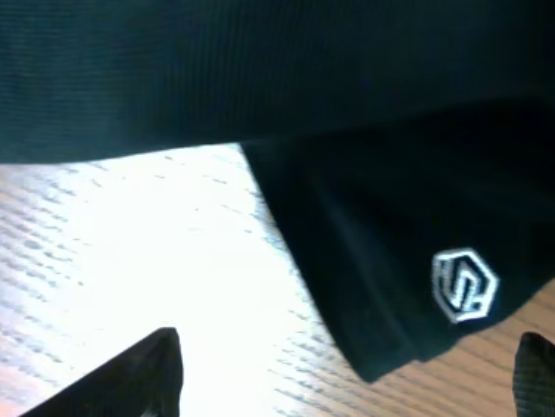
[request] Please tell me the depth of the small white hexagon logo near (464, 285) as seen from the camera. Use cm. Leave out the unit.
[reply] 10.3
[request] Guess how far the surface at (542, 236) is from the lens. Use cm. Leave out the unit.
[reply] 10.1
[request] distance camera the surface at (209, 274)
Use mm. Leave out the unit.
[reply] 134
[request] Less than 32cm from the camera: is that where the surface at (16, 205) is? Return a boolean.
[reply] True
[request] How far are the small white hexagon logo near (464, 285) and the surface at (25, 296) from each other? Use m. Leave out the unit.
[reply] 0.119
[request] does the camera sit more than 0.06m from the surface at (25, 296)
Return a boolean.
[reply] True
